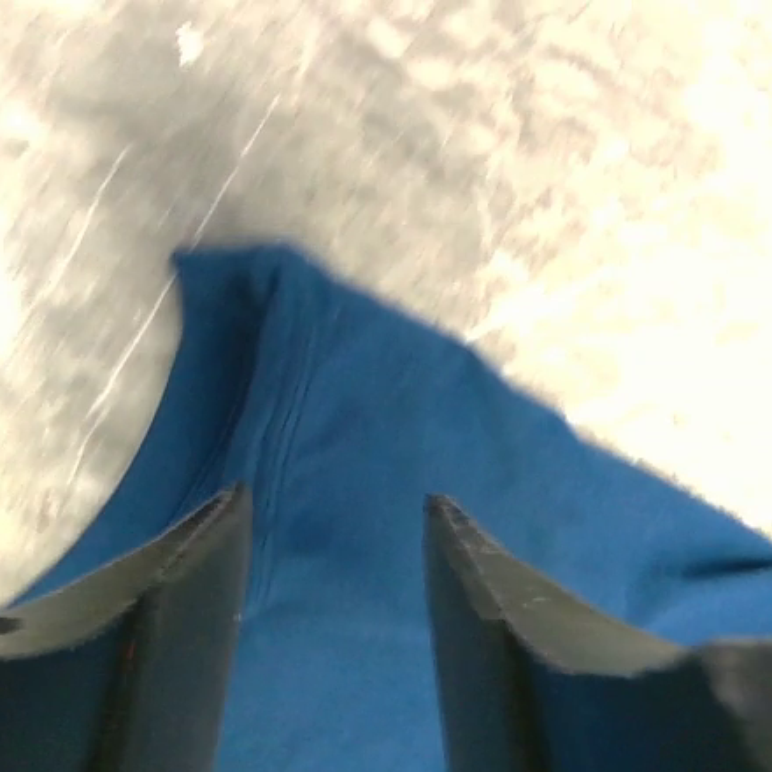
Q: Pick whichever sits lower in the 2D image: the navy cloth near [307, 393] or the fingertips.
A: The fingertips.
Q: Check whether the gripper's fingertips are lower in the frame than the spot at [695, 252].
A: Yes.
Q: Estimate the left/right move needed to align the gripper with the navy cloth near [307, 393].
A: 0.9 cm left.
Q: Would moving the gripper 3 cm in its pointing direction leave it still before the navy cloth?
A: Yes.
